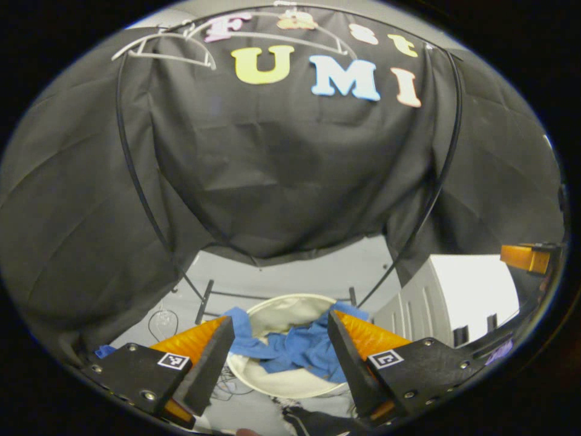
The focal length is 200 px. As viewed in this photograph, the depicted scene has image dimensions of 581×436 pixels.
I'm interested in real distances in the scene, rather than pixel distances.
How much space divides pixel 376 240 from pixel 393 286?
0.49 metres

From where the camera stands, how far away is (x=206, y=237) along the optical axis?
133.6 cm

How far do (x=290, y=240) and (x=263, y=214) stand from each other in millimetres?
279

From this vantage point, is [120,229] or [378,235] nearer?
[120,229]

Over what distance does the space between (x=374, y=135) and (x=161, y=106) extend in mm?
1280

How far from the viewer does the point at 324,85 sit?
79.8 centimetres

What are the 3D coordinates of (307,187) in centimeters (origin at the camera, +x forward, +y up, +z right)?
(111.8, 20.4, 10.2)

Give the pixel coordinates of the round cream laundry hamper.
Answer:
(288, 383)

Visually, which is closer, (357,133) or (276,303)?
(276,303)

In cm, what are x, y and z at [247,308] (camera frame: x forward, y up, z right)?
(98.9, -59.7, -24.2)

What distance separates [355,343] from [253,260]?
126.6 cm

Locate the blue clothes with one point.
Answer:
[295, 351]

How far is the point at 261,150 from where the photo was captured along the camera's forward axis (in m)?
0.99

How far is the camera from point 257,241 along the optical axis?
1298mm

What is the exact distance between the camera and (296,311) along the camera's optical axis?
686 millimetres

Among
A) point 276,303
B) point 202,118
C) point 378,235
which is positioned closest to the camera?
point 276,303

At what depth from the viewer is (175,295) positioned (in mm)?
1037

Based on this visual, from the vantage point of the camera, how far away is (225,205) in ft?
3.79

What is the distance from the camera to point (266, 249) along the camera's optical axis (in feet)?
4.26
